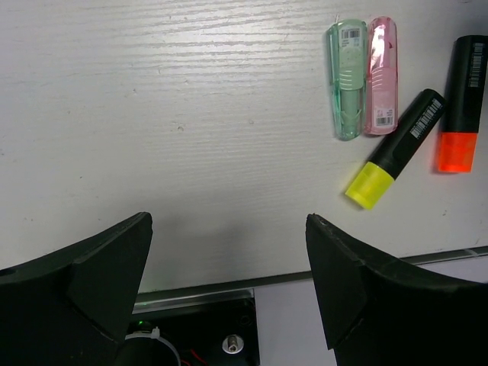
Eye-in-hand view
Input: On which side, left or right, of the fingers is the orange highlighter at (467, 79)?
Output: right
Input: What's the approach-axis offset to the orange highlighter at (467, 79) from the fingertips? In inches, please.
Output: approx. 5.0in
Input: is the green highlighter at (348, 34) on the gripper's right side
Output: yep
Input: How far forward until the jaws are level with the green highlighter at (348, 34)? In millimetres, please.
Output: approx. 136mm
